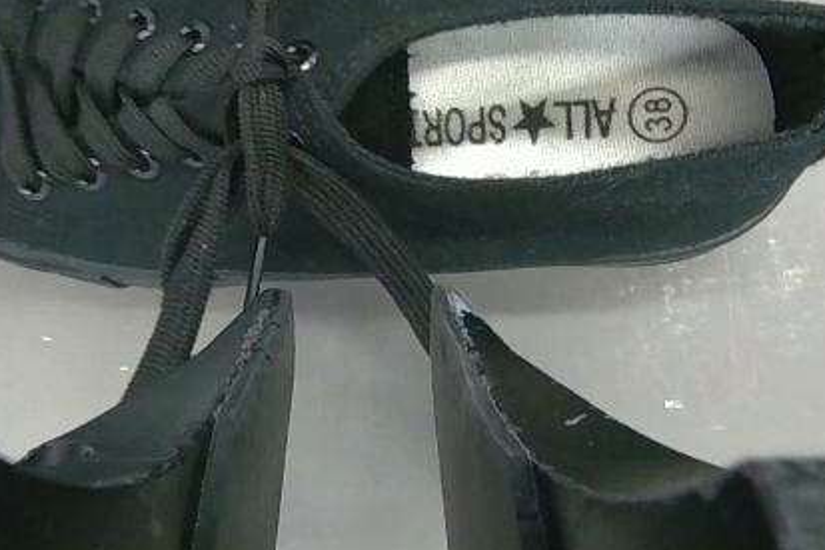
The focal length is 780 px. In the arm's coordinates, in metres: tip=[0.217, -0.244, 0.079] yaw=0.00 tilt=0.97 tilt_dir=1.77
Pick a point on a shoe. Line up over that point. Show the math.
Shoe: pixel (524, 117)
Spot straight below the gripper: (377, 306)
Gap right in the image ≈ 0.027 m
Gap up in the image ≈ 0.044 m
Image right, in the arm's axes = (cos(yaw), sin(yaw)) = (cos(0.00), sin(0.00)) = (1.000, 0.000)
Image up, in the arm's axes = (-sin(yaw), cos(yaw)) = (0.000, 1.000)
Move = gap right * image right + gap up * image up = 0.027 * (1.000, 0.000) + 0.044 * (0.000, 1.000) = (0.027, 0.044) m
Goal = tip + move = (0.217, -0.244) + (0.027, 0.044) = (0.244, -0.200) m
Distance to move = sqrt(0.027^2 + 0.044^2) = 0.052 m
Lined up to begin with (within 0.02 m)? 0.052 >= 0.02, so no
